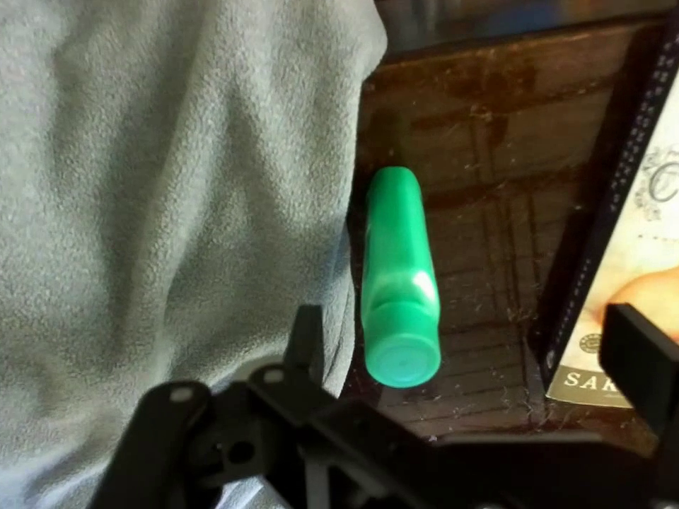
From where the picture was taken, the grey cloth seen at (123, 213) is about 7.5 inches away.
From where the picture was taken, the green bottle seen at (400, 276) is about 6.2 inches away.
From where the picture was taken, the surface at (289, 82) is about 7.2 inches away.
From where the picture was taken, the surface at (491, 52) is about 7.6 inches away.
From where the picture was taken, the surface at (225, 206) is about 7.4 inches away.
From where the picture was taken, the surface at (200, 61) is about 7.0 inches away.
